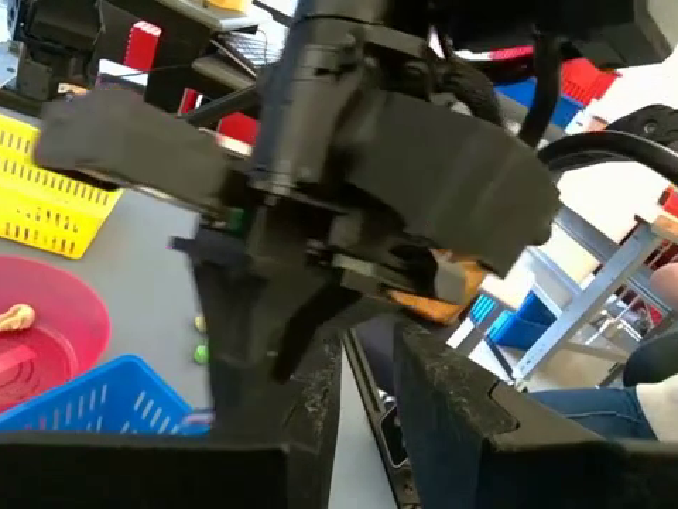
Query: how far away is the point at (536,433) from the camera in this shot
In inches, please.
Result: Roughly 2.2 in.
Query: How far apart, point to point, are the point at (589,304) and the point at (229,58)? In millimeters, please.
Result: Somewhere around 1717 mm.
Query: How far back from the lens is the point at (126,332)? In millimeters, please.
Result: The point at (126,332) sits about 342 mm away.
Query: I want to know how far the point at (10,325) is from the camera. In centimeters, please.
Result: I'd estimate 28.7 cm.
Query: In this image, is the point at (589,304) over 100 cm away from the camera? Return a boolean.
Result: true
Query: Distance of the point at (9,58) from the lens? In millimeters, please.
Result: 584 mm from the camera.
